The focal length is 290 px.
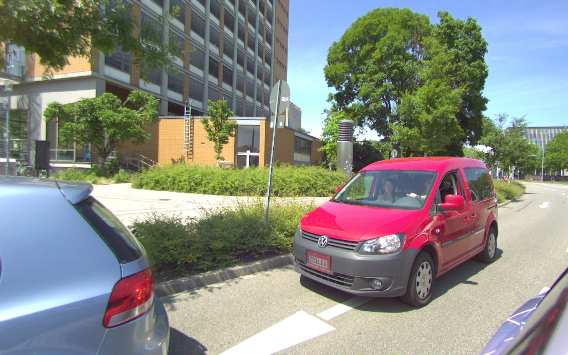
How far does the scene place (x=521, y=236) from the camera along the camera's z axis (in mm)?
7252

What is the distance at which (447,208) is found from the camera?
385cm

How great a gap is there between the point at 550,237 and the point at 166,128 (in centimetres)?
2414

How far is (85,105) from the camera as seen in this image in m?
19.7

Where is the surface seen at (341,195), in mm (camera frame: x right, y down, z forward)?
(1041, 347, 4951)

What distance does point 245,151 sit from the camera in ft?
82.4

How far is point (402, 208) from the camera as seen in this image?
12.6 ft

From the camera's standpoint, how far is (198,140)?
23731 millimetres

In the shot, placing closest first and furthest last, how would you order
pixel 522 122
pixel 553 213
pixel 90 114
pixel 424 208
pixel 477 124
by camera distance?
pixel 424 208
pixel 553 213
pixel 90 114
pixel 522 122
pixel 477 124

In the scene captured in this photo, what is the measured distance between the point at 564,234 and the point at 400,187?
5370 mm

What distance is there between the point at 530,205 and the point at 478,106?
49.2ft

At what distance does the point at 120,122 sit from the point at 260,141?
31.4 ft

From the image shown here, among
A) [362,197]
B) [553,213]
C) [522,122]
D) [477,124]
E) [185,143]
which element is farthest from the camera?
[477,124]

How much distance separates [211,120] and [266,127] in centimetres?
646

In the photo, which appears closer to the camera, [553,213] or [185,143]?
[553,213]

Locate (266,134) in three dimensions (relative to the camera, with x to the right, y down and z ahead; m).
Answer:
(-1.07, -2.93, 22.53)

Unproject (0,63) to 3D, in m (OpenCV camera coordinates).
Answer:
(-3.31, -1.26, 3.47)

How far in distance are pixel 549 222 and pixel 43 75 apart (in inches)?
542

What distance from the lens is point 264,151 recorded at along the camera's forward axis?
22413 millimetres

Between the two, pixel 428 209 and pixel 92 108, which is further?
pixel 92 108

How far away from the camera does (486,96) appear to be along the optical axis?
27.6 metres

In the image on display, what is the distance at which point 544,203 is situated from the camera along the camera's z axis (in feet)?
56.2

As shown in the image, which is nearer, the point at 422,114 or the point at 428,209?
the point at 428,209
